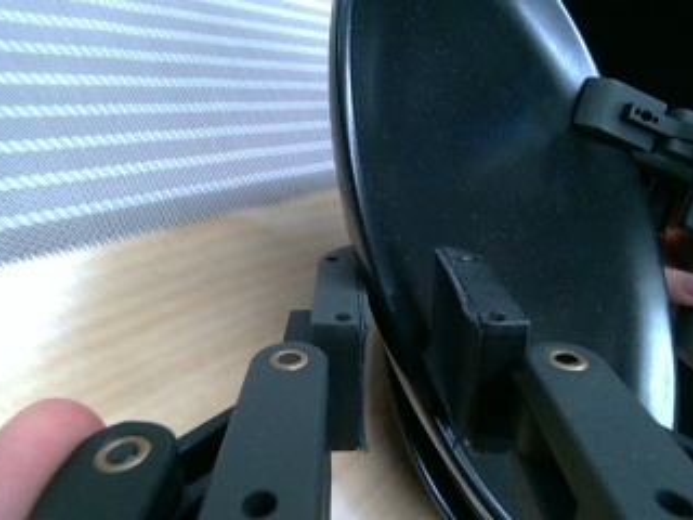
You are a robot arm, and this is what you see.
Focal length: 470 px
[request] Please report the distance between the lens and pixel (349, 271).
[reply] 9.6 cm
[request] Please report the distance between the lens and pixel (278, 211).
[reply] 22.4 cm
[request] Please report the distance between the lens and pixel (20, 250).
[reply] 14.4 cm
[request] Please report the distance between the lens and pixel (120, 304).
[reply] 15.9 cm
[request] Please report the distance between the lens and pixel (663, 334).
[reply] 20.6 cm
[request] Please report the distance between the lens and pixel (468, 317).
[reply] 8.0 cm
